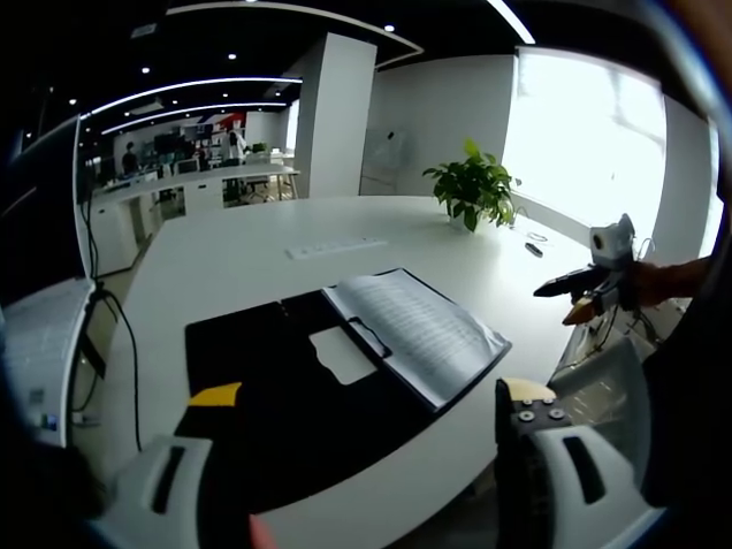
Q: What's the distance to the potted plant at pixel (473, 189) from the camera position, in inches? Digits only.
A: 32.5
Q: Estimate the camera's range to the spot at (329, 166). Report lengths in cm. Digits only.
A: 280.6
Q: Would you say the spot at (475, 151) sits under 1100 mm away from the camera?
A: yes
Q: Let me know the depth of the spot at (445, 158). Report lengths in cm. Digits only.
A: 266.4
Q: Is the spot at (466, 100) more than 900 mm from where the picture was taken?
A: yes
